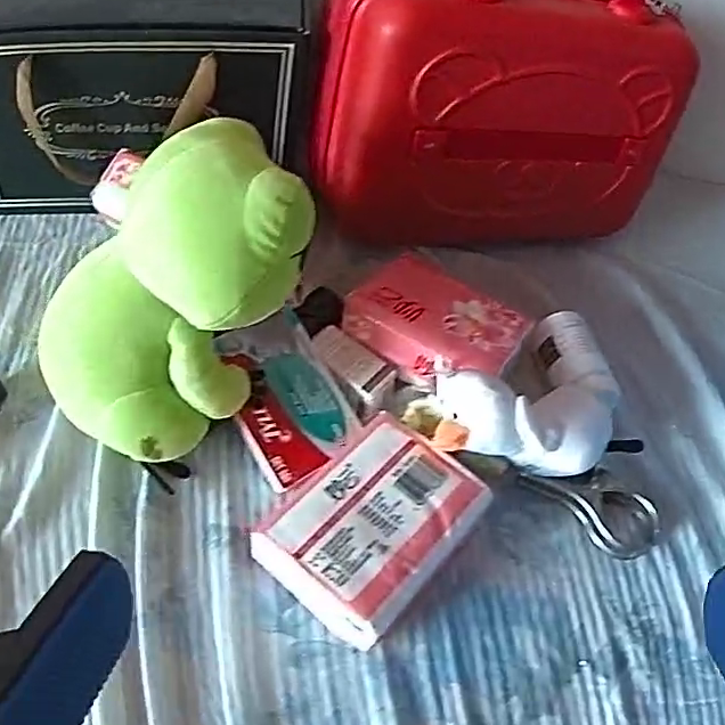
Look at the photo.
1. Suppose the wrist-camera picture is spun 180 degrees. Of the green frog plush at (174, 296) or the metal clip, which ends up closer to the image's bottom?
The green frog plush
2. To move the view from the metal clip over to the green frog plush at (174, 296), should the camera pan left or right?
Left
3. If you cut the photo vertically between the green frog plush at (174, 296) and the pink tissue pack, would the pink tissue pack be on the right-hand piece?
Yes
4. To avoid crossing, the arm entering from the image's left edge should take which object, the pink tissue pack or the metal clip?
The pink tissue pack
